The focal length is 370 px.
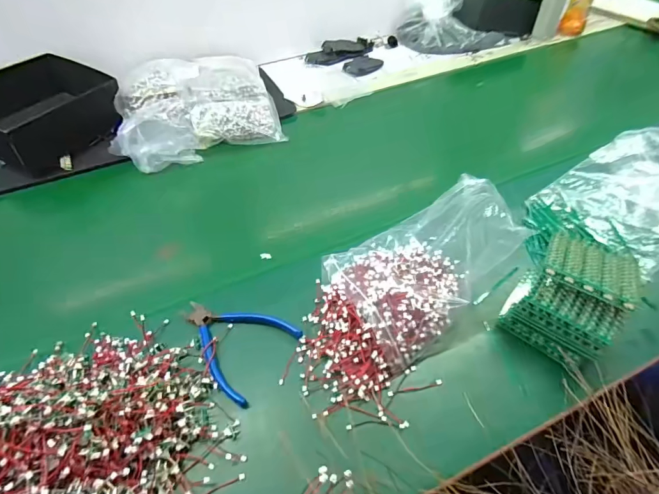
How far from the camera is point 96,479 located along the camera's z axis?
0.311 metres

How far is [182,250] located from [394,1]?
96.5cm

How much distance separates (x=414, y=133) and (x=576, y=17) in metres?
0.523

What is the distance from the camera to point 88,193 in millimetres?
979

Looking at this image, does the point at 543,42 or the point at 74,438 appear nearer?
the point at 74,438

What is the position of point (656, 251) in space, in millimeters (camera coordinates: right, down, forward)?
(426, 5, 484)

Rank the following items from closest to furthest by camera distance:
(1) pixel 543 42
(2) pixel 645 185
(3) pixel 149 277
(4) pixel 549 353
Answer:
(4) pixel 549 353, (2) pixel 645 185, (1) pixel 543 42, (3) pixel 149 277

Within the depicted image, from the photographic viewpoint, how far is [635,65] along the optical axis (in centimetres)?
106.3

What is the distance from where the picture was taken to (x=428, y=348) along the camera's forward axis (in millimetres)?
425

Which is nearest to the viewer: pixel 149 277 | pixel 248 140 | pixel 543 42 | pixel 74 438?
pixel 74 438

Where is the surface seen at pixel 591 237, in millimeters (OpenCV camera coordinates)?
(356, -13, 505)

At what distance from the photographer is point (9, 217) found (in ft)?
2.919

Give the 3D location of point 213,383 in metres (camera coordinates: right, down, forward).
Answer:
(-0.124, 0.146, 0.397)

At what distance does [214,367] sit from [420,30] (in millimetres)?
1005

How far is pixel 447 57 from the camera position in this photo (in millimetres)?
959

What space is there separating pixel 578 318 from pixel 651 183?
1.029 ft

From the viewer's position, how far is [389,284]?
1.373ft

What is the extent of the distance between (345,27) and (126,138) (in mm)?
699

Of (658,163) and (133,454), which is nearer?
(133,454)

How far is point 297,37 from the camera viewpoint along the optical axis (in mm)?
1019

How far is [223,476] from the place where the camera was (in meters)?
0.349

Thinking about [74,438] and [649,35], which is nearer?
[74,438]

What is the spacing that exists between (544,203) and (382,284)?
310 mm
